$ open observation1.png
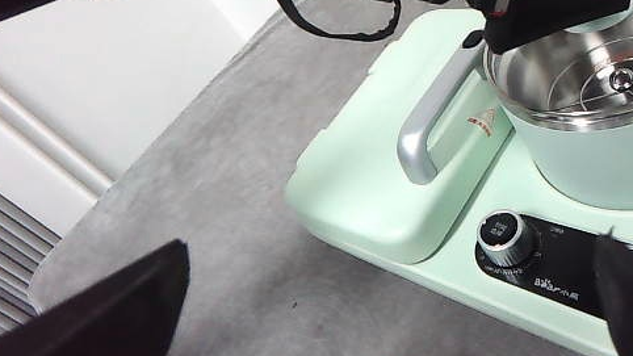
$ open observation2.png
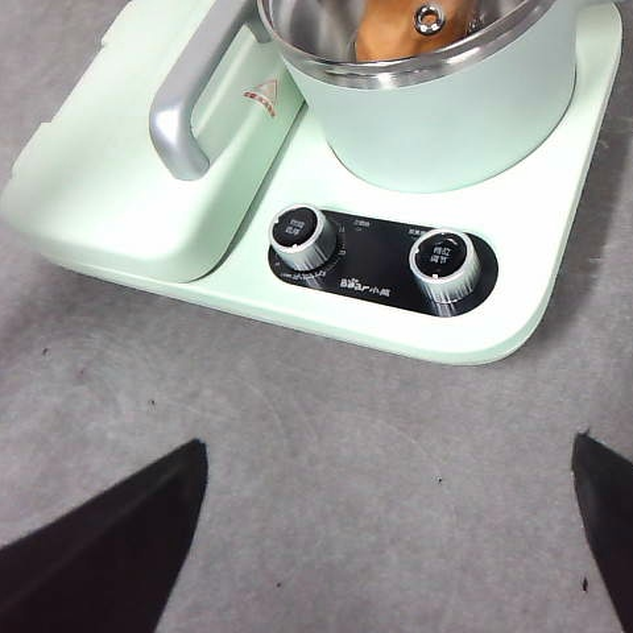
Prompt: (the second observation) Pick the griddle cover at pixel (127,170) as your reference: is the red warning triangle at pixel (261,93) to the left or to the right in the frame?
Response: right

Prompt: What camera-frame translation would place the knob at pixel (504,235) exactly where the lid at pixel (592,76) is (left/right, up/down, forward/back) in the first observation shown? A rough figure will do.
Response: right: 2 in, up: 4 in and forward: 0 in

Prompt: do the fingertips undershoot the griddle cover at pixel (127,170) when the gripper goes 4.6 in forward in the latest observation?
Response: yep

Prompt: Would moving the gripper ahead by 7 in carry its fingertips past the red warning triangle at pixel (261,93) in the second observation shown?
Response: nope

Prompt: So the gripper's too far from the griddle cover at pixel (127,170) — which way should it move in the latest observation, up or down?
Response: up

